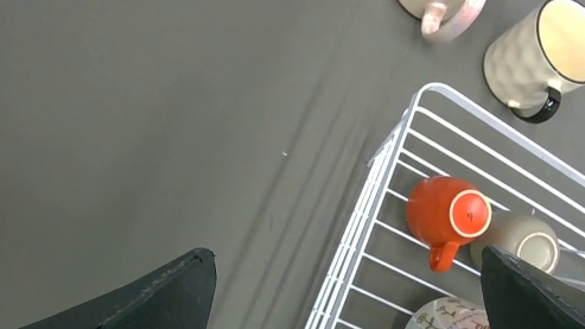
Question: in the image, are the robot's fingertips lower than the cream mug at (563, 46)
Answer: Yes.

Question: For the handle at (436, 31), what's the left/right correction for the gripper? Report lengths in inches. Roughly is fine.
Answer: 3 to the right

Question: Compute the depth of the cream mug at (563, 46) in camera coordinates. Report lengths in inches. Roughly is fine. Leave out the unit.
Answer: 19

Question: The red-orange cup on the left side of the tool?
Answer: No.

